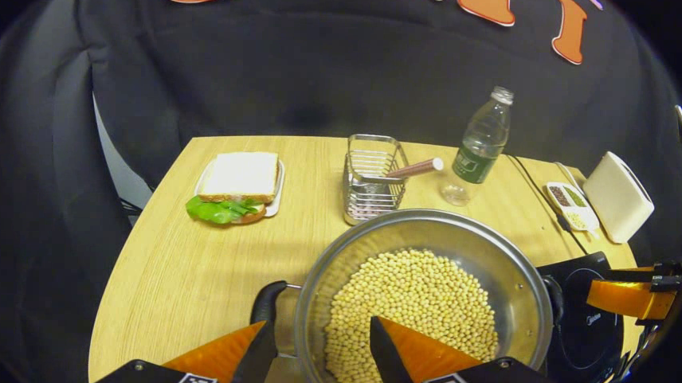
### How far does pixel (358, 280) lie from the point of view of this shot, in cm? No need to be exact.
27

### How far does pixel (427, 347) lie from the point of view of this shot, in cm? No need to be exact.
10

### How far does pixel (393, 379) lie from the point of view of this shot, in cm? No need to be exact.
8

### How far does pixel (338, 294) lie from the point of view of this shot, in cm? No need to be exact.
26

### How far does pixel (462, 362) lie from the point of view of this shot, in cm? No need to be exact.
8

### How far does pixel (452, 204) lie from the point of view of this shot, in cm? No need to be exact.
42

